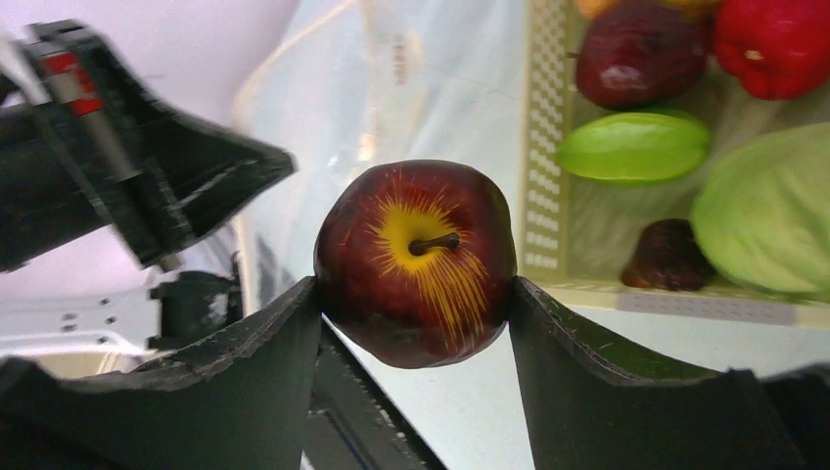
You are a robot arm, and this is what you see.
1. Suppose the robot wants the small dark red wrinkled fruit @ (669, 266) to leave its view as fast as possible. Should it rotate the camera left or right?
Left.
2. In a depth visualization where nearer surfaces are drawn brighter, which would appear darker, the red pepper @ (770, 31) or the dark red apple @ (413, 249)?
The red pepper.
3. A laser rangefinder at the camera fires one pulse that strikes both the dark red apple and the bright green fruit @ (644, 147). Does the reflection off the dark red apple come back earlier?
Yes.
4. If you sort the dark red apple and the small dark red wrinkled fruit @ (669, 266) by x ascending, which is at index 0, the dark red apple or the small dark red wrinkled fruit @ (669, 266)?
The dark red apple.
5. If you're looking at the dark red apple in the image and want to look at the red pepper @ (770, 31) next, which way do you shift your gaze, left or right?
Right.
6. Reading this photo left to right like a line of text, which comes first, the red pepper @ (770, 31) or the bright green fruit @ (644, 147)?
The bright green fruit.
